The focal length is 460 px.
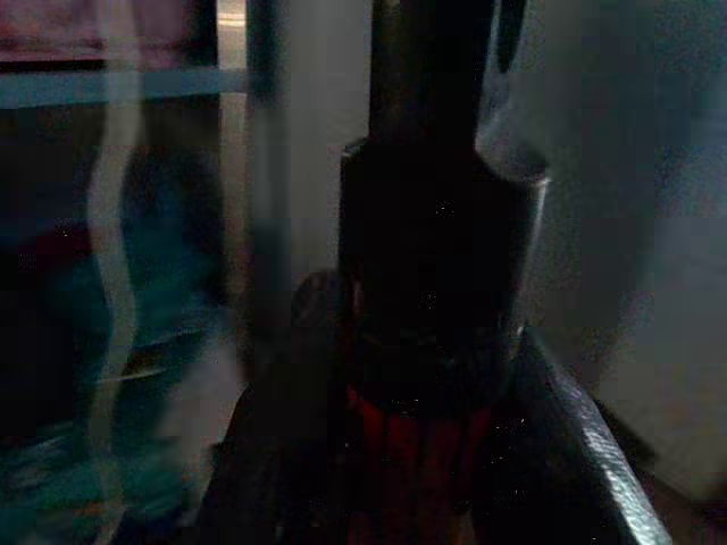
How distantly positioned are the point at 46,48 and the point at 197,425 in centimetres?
34.6

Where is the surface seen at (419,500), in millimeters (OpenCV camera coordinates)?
(8, 32, 65)

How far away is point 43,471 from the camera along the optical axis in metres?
0.396

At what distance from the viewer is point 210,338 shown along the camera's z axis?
0.534 metres

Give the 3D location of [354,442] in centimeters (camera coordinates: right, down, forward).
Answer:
(-0.1, 2.4, 6.5)

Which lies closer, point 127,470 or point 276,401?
point 276,401

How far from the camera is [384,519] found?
6.8 centimetres

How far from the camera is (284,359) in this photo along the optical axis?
0.064 meters

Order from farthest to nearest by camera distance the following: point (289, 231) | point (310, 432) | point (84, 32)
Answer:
point (289, 231) > point (84, 32) > point (310, 432)

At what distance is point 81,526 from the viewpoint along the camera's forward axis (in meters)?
0.410

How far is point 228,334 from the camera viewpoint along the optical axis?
546 millimetres

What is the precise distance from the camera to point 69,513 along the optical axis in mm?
400

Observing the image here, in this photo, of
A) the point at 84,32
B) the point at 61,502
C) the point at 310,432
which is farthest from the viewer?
the point at 61,502

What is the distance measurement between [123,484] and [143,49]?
0.366 m

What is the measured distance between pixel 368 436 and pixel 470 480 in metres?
0.016

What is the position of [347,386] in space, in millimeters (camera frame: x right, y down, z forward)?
(-3, 16, 63)

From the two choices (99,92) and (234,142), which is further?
(234,142)

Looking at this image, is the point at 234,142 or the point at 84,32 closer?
the point at 84,32

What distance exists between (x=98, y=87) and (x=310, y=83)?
16.8 centimetres

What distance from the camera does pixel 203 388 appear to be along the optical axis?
487 mm

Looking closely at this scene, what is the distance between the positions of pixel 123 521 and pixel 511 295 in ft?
1.593

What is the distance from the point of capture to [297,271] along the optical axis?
527 mm

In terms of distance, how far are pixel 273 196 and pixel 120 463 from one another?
0.980 ft
